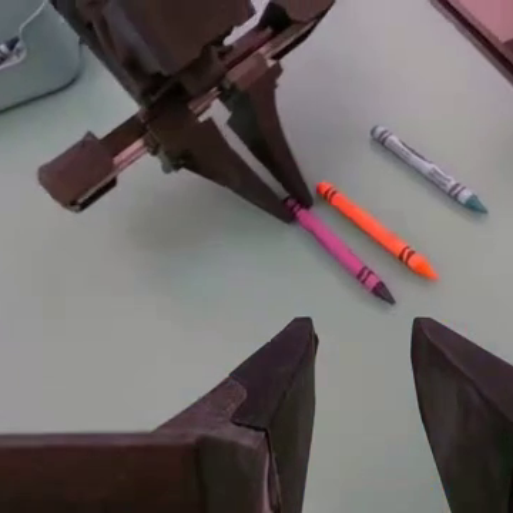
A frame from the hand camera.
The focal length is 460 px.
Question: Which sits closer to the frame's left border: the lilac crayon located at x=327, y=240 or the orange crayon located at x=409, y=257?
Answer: the lilac crayon

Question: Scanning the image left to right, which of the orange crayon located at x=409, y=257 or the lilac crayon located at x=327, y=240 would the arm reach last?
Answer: the orange crayon

